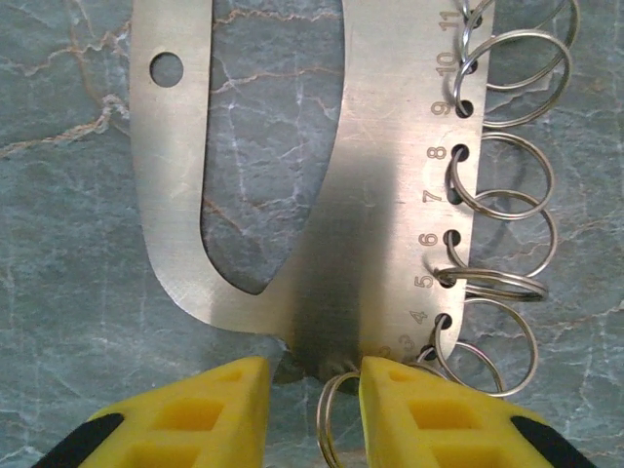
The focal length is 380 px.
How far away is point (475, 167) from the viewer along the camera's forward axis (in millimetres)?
90

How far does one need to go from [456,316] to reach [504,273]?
0.015 m

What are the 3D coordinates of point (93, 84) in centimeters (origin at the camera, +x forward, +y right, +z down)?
(9.1, -5.4, -3.5)

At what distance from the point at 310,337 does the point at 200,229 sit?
0.125ft

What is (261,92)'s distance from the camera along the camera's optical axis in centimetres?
9.1

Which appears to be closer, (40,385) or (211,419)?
(211,419)

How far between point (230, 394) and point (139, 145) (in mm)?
61

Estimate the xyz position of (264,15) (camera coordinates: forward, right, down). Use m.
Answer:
(0.089, -0.012, -0.051)

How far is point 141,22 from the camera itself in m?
0.090

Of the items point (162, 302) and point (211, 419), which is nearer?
point (211, 419)

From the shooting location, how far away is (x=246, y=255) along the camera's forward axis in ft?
0.308

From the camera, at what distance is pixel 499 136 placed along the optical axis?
0.091 metres

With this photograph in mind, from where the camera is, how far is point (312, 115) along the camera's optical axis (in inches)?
3.59

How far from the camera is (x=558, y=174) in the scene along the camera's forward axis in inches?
3.62

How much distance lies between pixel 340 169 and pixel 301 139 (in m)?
0.012

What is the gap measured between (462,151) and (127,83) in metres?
0.082

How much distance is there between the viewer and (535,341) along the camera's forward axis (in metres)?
0.095

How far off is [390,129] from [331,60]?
2.1cm

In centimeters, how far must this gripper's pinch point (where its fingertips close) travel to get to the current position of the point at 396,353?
2.0

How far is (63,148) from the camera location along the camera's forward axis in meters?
0.092

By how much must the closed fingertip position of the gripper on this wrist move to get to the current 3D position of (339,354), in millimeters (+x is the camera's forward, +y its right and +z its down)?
(2, 6, -4)

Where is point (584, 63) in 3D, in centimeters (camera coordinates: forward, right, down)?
(9.0, 6.4, -4.0)

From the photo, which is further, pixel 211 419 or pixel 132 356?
pixel 132 356

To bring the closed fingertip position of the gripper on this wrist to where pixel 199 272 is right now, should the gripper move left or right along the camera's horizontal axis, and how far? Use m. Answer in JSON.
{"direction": "left", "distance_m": 0.029}
